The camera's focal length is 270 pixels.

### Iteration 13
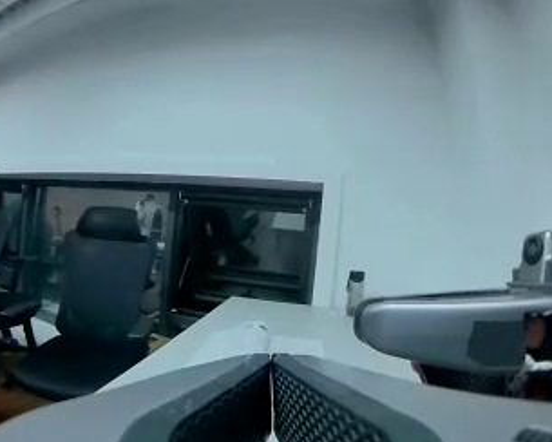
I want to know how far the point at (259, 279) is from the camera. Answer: 1.76 metres

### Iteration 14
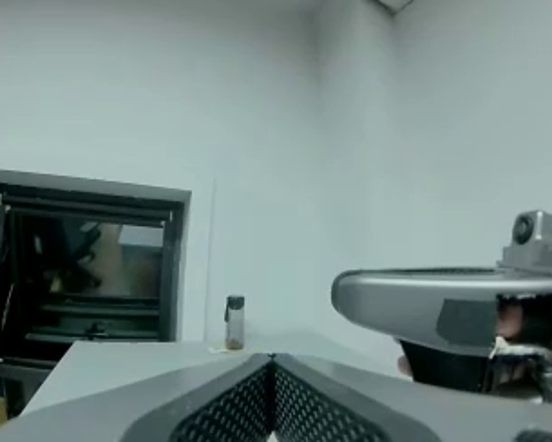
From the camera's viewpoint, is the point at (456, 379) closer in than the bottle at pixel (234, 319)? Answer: yes
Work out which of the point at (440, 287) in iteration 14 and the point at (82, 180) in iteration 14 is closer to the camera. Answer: the point at (440, 287) in iteration 14
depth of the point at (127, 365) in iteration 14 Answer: 0.70 metres
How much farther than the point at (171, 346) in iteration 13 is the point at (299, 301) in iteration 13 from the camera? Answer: 0.96 metres
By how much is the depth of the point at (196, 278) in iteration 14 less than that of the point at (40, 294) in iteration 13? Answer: 0.91 metres
